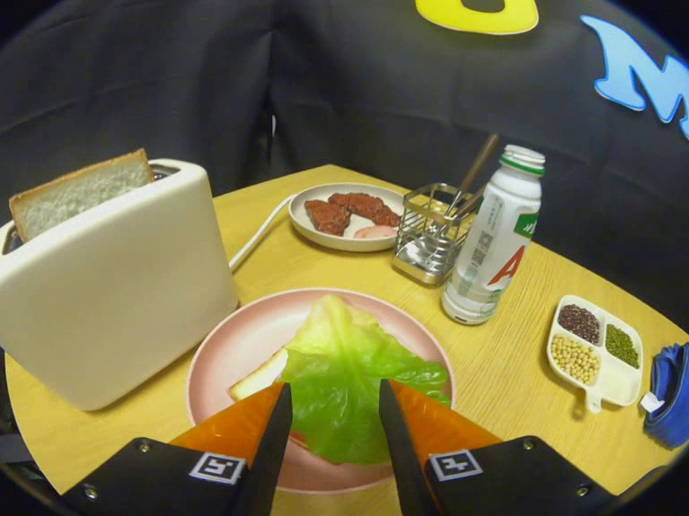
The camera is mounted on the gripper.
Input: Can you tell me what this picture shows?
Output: A gripper with black and orange fingers reaches over a pink plate with lettuce and bread on a wooden table, with a white toaster, a plate of meat, a wire utensil holder, a white bottle and a divided dish of beans around it.
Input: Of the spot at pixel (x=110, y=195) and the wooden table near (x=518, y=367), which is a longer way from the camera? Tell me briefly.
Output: Probably the wooden table near (x=518, y=367).
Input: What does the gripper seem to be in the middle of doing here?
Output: Making a sandwich
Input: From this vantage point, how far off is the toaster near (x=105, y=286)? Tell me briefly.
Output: About 14.7 centimeters.
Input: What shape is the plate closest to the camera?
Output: Round
